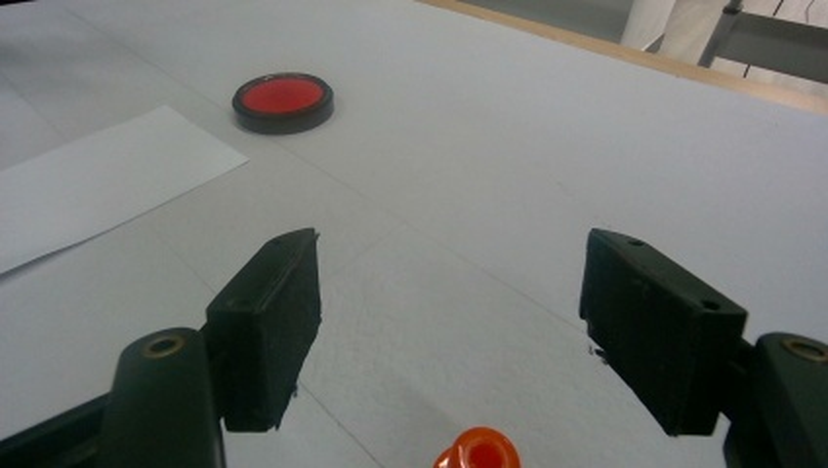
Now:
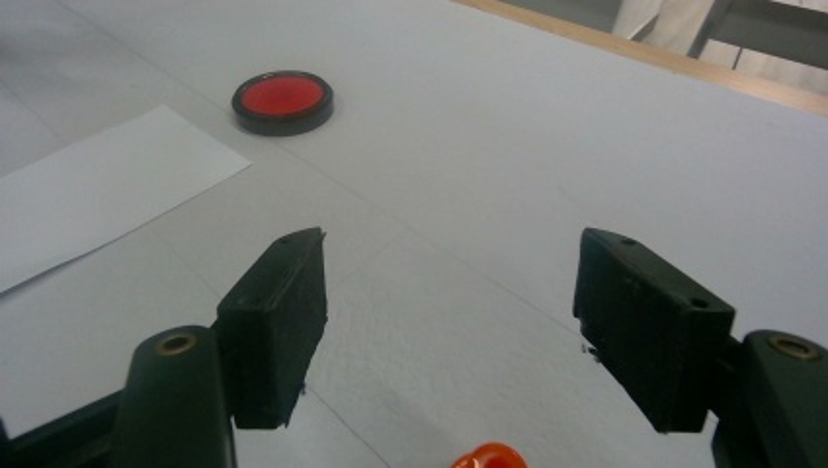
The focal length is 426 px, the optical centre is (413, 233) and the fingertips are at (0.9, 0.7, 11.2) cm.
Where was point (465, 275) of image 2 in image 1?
[461, 268]
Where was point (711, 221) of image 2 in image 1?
[718, 218]
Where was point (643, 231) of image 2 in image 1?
[648, 229]
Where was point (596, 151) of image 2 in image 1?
[599, 149]
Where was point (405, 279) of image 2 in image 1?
[399, 272]
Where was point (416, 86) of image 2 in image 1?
[418, 88]
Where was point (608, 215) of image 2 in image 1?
[611, 213]
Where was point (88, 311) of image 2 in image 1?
[76, 299]
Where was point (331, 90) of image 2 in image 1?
[331, 91]
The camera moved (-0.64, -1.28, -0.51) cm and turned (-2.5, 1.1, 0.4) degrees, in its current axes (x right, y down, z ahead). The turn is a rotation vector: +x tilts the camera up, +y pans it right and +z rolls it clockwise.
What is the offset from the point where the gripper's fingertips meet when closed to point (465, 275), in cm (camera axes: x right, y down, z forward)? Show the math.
Match in image 1: (461, 268)
Lens distortion: small
Without the rotation = (461, 268) rotated by (2.5, -1.1, -0.4) degrees = (453, 249)
Shift in y = 249 - 275 = -26 px
Pixels from centre = 249 - 233 = 16 px
Depth = (focal length * move down - pixels from centre * move ahead) / shift = (426 * (-1.28) - 16 * (-0.51)) / (-26) = (-545.28 - (-8.16)) / (-26) = -537.12 / (-26) = 20.7 cm
Right of the camera = (x - centre x) * depth / focal length = (465 - 413) * 20.7 / 426 = 2.5 cm
Down from the camera = (y - centre y) * depth / focal length = (275 - 233) * 20.7 / 426 = 2.0 cm
From the fingertips = (right, down, depth) - fingertips = (2.5, 2.0, 20.7) - (0.9, 0.7, 11.2) = (1.6, 1.3, 9.5) cm
Between the fingers? no
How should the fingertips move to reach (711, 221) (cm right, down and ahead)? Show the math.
Match in image 1: (718, 218)
Lens distortion: small
Without the rotation = (718, 218) rotated by (2.5, -1.1, -0.4) degrees = (706, 198)
Shift in y = 198 - 221 = -23 px
Pixels from centre = 198 - 233 = -35 px
Depth = (focal length * move down - pixels from centre * move ahead) / shift = (426 * (-1.28) - (-35) * (-0.51)) / (-23) = (-545.28 - 17.85) / (-23) = -563.13 / (-23) = 24.5 cm
Right of the camera ~ 17.4 cm
Down from the camera ~ -0.7 cm
From the fingertips = (right, down, depth) - fingertips = (17.4, -0.7, 24.5) - (0.9, 0.7, 11.2) = (16.5, -1.4, 13.3) cm
Between the fingers? no
